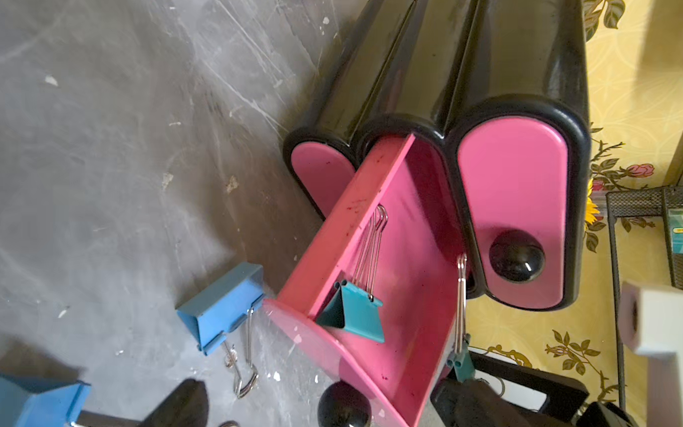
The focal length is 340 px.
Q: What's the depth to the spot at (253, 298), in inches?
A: It's roughly 8.2 inches from the lens.
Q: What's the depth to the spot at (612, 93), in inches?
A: It's roughly 23.6 inches from the lens.
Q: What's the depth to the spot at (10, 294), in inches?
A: It's roughly 4.8 inches from the lens.
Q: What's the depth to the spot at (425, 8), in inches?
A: It's roughly 10.3 inches from the lens.
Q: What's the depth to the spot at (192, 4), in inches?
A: It's roughly 7.3 inches from the lens.
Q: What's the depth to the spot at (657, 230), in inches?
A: It's roughly 29.2 inches from the lens.
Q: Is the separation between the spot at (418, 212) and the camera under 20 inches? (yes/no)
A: Yes.
